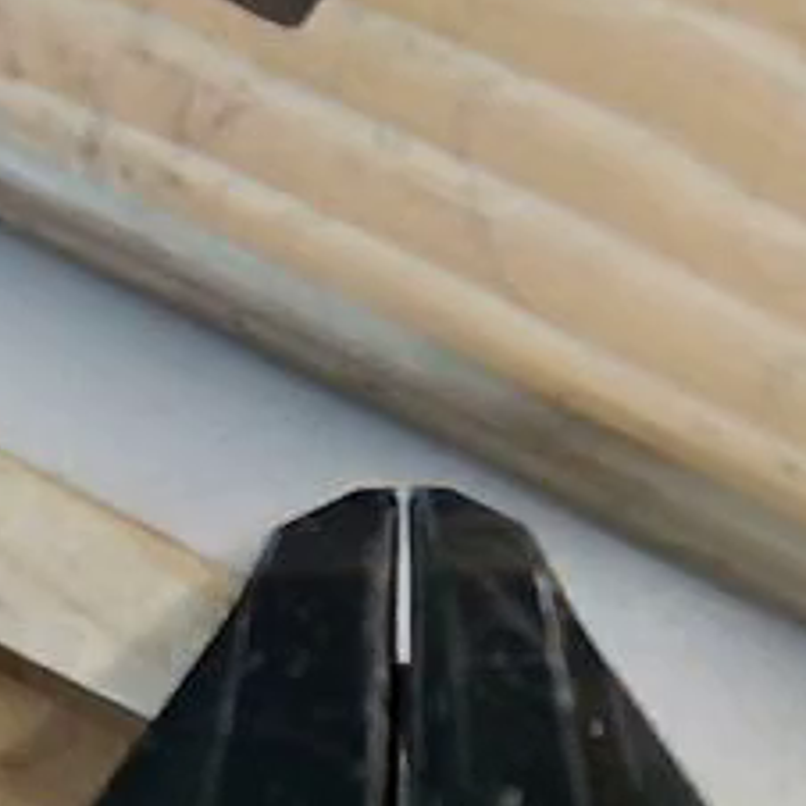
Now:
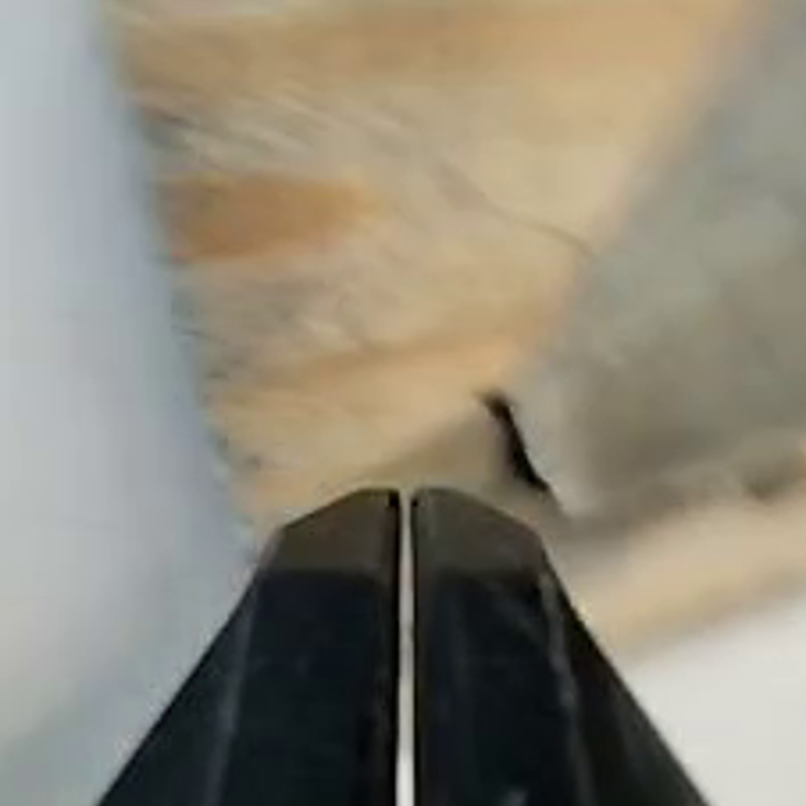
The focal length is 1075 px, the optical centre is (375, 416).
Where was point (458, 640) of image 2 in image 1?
on the gripper
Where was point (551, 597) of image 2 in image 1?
on the gripper
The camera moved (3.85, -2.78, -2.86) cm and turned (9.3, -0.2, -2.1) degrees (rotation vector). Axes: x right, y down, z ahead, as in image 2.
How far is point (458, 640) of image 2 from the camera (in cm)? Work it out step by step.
Match in image 1: it moves with the camera, so can't triangulate
Depth ≈ 7.0 cm
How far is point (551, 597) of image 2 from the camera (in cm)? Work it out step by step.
Match in image 1: it moves with the camera, so can't triangulate
Depth ≈ 7.4 cm
